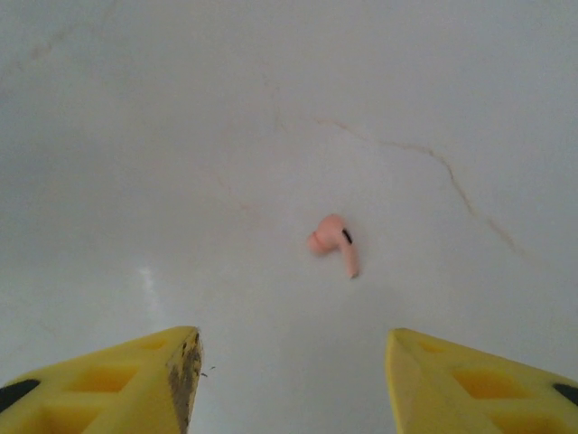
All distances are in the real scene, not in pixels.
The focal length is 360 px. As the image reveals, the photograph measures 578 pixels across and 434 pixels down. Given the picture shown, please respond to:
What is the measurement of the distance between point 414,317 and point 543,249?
67mm

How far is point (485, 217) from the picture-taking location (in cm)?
17.2

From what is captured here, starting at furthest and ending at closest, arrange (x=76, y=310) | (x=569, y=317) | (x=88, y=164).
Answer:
(x=88, y=164) > (x=76, y=310) > (x=569, y=317)

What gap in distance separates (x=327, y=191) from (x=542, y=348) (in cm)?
12.1

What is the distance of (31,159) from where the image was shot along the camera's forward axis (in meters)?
0.243

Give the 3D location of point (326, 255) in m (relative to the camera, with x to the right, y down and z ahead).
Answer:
(0.020, 0.020, 0.184)

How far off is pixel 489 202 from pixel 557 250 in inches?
1.41

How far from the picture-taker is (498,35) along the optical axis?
192mm

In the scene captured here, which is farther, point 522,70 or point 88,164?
point 88,164

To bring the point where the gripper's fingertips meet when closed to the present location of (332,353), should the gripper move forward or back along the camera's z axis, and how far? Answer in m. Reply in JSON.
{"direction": "forward", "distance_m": 0.078}

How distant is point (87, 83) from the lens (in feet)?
0.815

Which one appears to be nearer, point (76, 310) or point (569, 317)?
point (569, 317)

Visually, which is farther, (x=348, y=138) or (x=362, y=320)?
(x=348, y=138)

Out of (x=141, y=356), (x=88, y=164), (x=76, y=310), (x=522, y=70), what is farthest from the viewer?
(x=88, y=164)

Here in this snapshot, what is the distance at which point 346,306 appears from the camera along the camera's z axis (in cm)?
17.6

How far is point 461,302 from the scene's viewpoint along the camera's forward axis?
16.6 centimetres

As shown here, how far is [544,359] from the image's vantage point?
0.153m

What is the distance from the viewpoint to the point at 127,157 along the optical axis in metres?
0.225

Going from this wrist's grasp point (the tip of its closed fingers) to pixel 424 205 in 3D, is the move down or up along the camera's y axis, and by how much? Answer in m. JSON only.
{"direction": "up", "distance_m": 0.039}

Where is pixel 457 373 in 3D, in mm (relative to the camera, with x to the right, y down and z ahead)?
(33, 31, 69)

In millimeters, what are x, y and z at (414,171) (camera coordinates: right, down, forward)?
(66, -24, 185)

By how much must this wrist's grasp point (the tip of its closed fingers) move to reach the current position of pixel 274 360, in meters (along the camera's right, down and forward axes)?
(-0.008, 0.038, 0.083)

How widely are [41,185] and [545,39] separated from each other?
1.033 ft

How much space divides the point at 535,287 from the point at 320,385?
0.109m

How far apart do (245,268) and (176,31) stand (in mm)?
172

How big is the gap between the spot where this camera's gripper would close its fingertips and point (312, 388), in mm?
91

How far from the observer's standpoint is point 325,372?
17.1 centimetres
